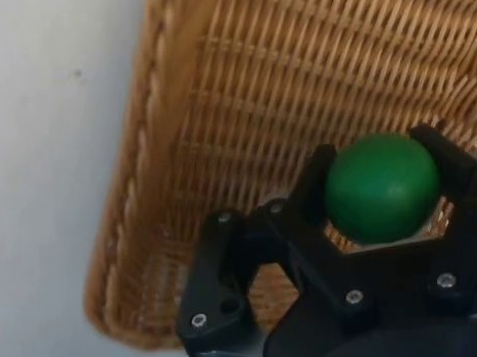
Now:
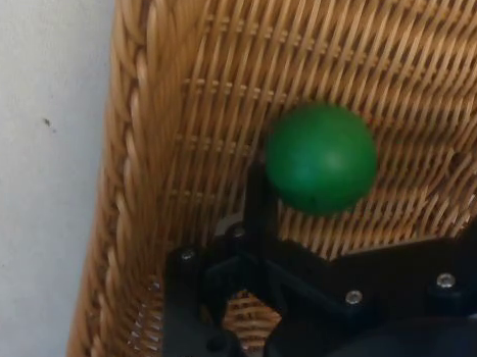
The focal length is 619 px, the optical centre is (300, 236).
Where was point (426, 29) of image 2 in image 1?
[415, 1]
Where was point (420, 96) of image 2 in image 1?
[408, 63]
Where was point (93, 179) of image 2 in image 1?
[111, 129]
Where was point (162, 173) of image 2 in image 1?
[175, 124]
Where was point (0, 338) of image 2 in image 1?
[18, 279]
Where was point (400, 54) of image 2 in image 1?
[391, 24]
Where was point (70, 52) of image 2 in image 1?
[98, 10]
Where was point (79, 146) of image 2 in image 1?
[100, 98]
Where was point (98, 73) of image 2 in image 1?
[121, 31]
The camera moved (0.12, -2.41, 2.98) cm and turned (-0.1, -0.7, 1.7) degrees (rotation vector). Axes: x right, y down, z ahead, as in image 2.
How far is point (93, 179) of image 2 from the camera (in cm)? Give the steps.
In image 1: (111, 129)
Lens distortion: small
With the camera's turn undone = (111, 129) rotated by (0.1, 0.7, -1.7) degrees = (116, 134)
Parallax in y = 134 - 179 = -45 px
Pixels from centre = 134 - 236 = -102 px
Depth = (focal length * move down - pixels from centre * move ahead) / parallax = (619 * (-2.41) - (-102) * 2.98) / (-45) = (-1491.79 - (-303.96)) / (-45) = -1187.83 / (-45) = 26.4 cm
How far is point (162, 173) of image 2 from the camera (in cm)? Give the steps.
In image 1: (175, 124)
Lens distortion: small
With the camera's turn undone = (175, 124) rotated by (0.1, 0.7, -1.7) degrees = (180, 127)
Parallax in y = 127 - 173 = -46 px
Pixels from centre = 127 - 236 = -109 px
Depth = (focal length * move down - pixels from centre * move ahead) / parallax = (619 * (-2.41) - (-109) * 2.98) / (-46) = (-1491.79 - (-324.82)) / (-46) = -1166.97 / (-46) = 25.4 cm
